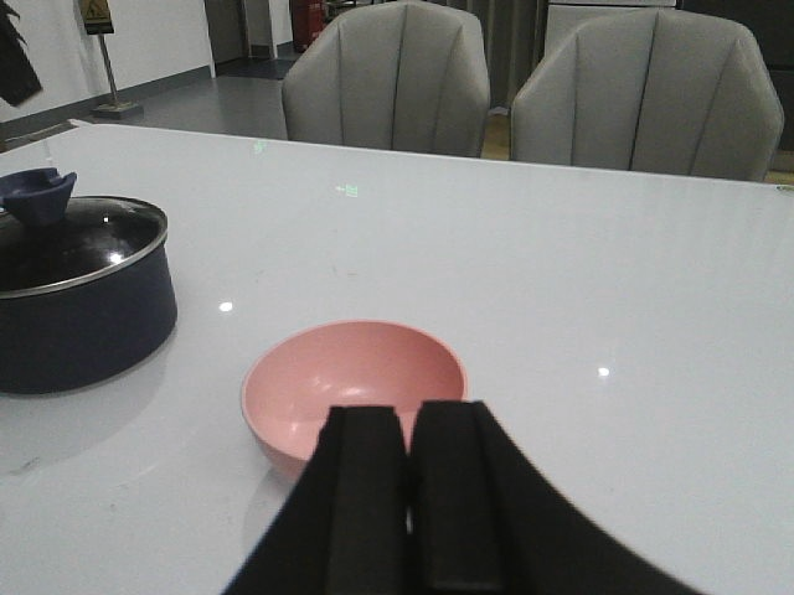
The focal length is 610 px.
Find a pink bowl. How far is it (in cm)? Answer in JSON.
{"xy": [354, 362], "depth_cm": 42.8}
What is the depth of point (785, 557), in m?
0.329
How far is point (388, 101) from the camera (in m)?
1.435
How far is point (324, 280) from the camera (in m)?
0.596
